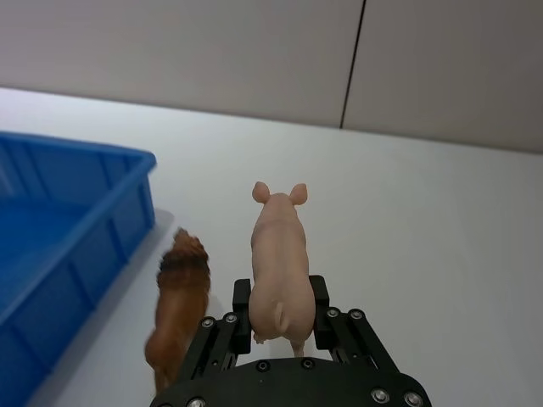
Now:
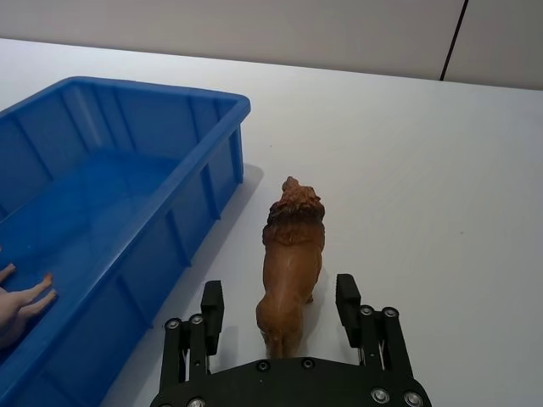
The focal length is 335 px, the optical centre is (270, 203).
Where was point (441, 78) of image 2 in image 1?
[340, 125]
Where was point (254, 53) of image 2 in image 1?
[175, 101]
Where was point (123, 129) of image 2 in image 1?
[35, 179]
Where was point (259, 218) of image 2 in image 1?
hidden
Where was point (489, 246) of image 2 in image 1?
[358, 274]
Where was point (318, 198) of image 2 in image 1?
[201, 247]
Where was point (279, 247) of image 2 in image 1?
[167, 290]
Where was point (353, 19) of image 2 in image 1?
[261, 76]
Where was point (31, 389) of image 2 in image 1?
out of view
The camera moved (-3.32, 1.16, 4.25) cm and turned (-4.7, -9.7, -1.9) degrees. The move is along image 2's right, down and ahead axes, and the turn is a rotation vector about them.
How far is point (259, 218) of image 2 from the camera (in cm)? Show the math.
Same point in image 1: hidden, so can't triangulate
Estimated depth ~ 26.5 cm
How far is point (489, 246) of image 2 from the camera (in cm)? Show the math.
Same point in image 1: (358, 274)
Lens distortion: small
With the camera's turn undone = (358, 274) rotated by (4.7, 9.7, 1.9) degrees = (418, 253)
Shift in x = 418 - 489 = -71 px
Pixels from centre = 418 - 270 = 148 px
Depth = (focal length * move right - pixels from centre * move ahead) / shift = (335 * (-3.32) - 148 * 4.25) / (-71) = (-1112.2 - 629) / (-71) = -1741.2 / (-71) = 24.5 cm
